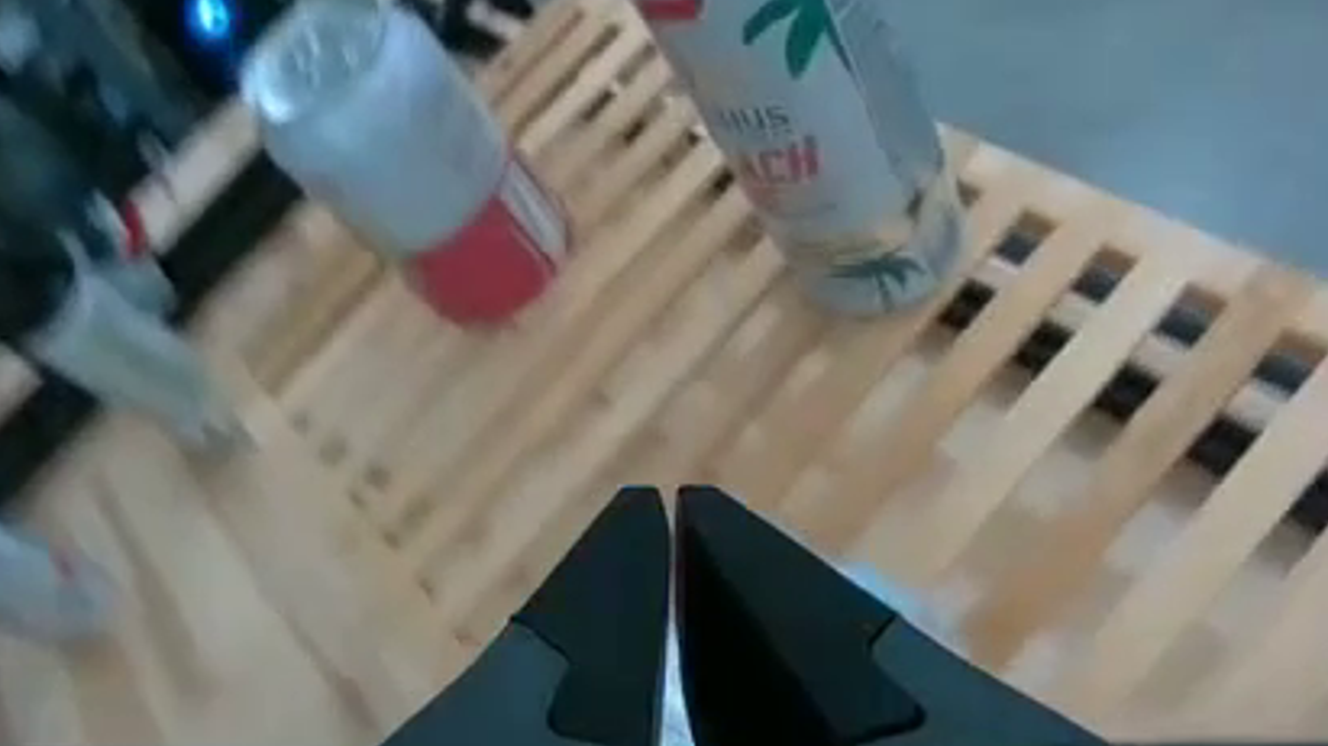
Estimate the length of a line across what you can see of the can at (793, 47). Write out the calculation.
Real size: about 4.9 cm
Edge pixels: (685, 86), (882, 16)
Size in the image = sqrt((882 - 685)^2 + (86 - 16)^2) = 209 px
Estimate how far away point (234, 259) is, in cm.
79.4
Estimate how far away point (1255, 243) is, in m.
1.296
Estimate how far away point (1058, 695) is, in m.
0.255
